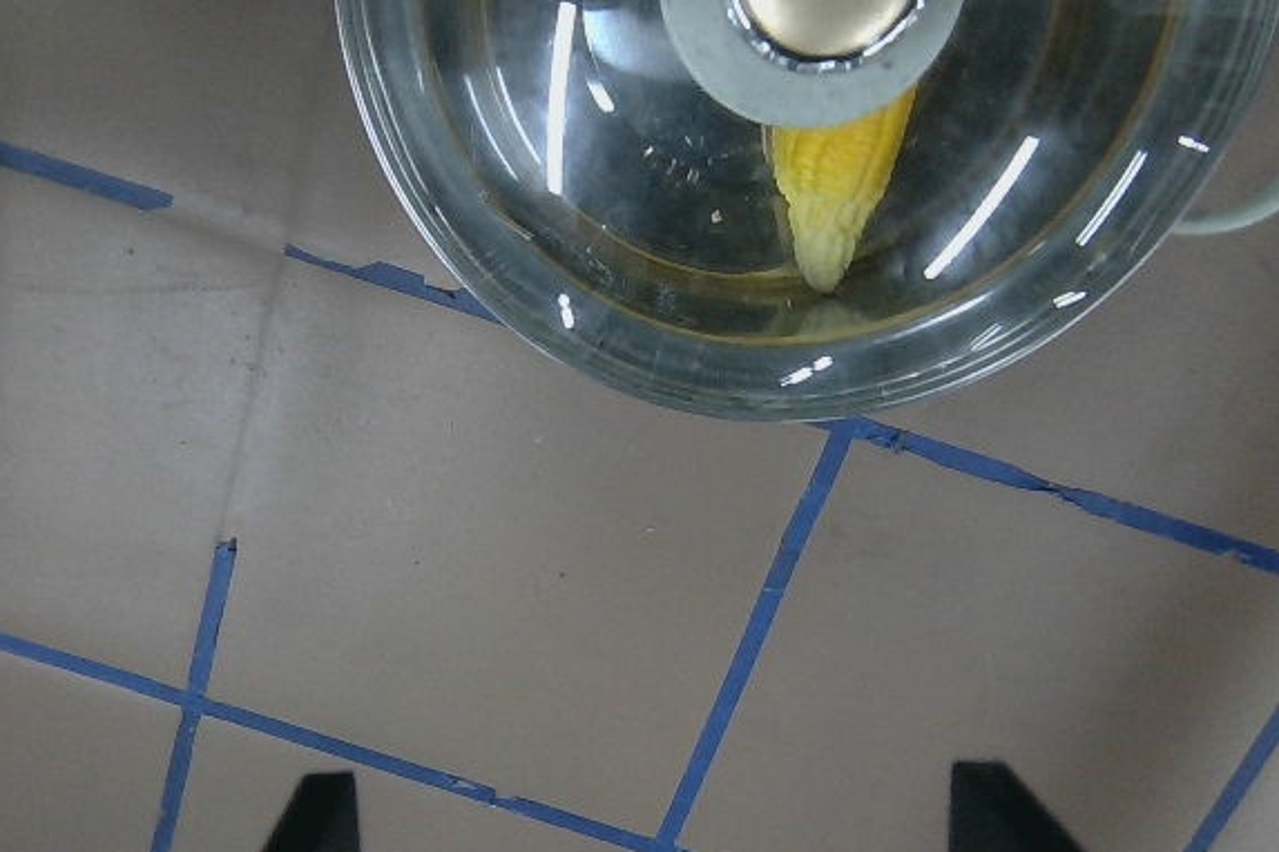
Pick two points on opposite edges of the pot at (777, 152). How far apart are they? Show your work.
Actual span: about 22.7 cm
Edges: (378, 152), (1222, 152)
Apparent span = 1222 - 378 = 844 px
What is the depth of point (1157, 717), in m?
0.47
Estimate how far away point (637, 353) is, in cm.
30.8
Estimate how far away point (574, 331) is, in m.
0.31
